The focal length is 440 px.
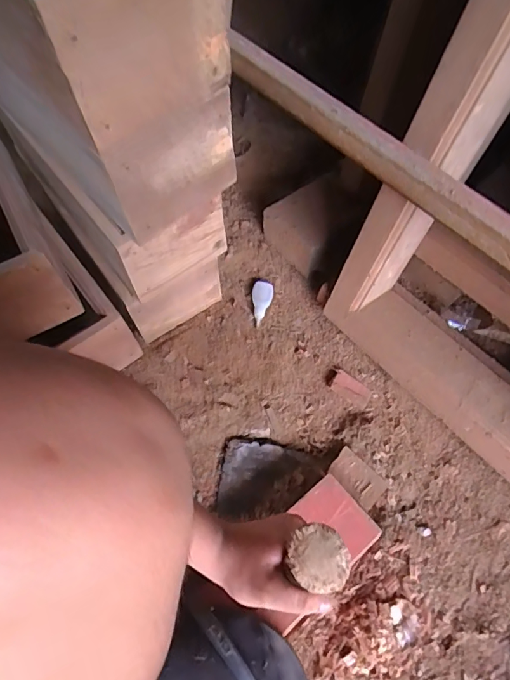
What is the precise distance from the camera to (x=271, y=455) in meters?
0.646

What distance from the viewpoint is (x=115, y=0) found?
301 millimetres

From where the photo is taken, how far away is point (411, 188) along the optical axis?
17.42 inches

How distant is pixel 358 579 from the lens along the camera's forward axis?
0.562 m

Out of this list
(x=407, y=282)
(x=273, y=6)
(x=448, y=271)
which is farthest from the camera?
(x=273, y=6)

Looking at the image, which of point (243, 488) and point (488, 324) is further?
point (488, 324)

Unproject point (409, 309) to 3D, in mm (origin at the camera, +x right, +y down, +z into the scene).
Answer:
(233, -46, 669)

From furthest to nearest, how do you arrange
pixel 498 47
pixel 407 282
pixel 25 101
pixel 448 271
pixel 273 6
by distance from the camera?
pixel 273 6 → pixel 407 282 → pixel 448 271 → pixel 25 101 → pixel 498 47

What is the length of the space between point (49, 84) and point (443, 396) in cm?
56.7

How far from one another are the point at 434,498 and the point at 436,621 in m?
0.146

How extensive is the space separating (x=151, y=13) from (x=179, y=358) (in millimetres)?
470

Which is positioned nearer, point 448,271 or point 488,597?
point 488,597

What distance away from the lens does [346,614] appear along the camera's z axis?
0.545 m

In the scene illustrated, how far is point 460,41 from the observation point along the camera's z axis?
388 mm

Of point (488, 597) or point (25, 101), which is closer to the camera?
point (25, 101)

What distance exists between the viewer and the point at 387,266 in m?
0.592

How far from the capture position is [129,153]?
1.295 feet

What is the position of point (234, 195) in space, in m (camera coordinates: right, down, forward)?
(-0.039, -0.270, 0.828)

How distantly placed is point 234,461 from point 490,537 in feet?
1.173

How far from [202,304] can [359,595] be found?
18.60 inches

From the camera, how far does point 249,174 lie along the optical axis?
86.6 centimetres

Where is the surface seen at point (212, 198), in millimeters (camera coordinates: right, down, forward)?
(-51, -172, 538)

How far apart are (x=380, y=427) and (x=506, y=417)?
165mm
